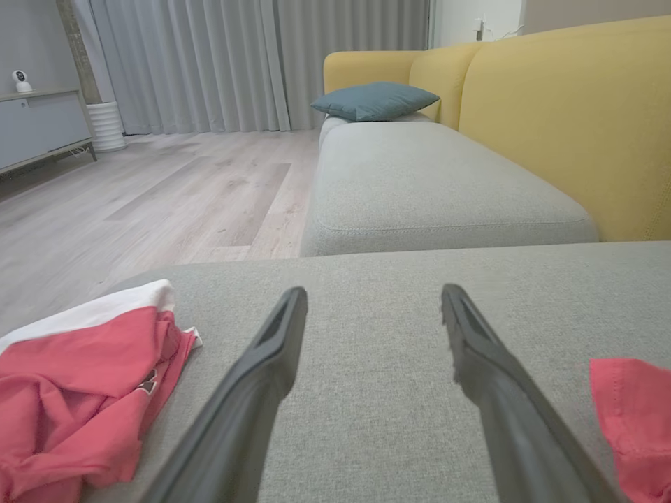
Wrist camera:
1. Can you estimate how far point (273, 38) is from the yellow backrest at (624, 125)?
3417 mm.
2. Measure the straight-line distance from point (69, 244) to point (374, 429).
1624 mm.
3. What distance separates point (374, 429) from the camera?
210 mm.
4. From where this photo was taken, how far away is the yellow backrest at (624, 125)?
574 mm.
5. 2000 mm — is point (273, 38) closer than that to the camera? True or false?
False.
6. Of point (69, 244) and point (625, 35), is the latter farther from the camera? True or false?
False.
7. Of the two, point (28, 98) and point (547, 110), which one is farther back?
Point (28, 98).
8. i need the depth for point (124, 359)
243 mm.
